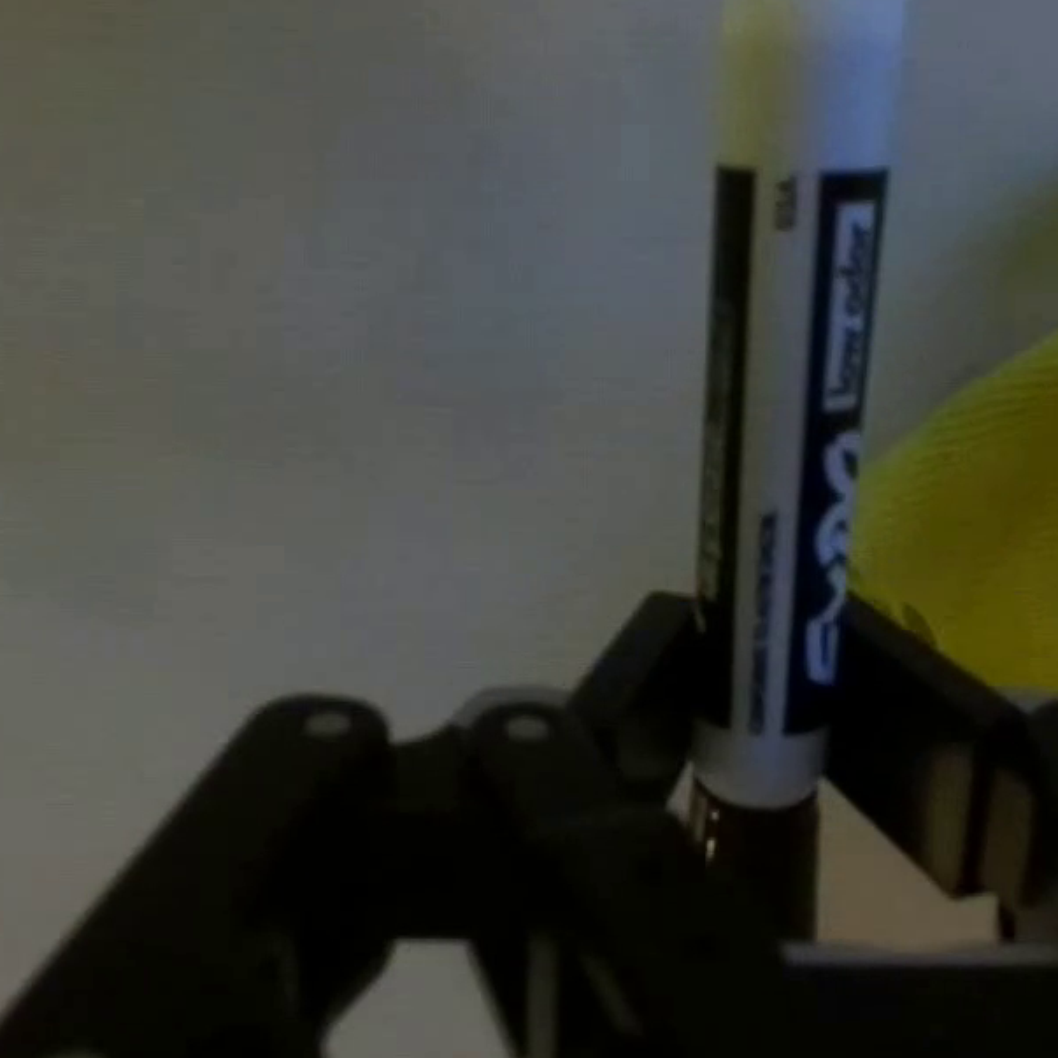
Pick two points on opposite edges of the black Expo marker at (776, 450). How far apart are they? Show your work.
True span: about 1.6 cm
Edges: (703, 444), (858, 458)
Span in the image = sqrt((858 - 703)^2 + (458 - 444)^2) = 156 px
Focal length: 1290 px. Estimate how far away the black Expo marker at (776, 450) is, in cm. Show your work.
Distance = focal length * true span / span in the image = 1290 * 1.6 / 156 = 13.2 cm
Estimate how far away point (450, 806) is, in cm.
11.4
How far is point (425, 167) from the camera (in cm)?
21.6
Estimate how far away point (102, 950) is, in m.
0.093
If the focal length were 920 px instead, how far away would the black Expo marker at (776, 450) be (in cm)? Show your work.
Distance = focal length * true span / span in the image = 920 * 1.6 / 156 = 9.4 cm
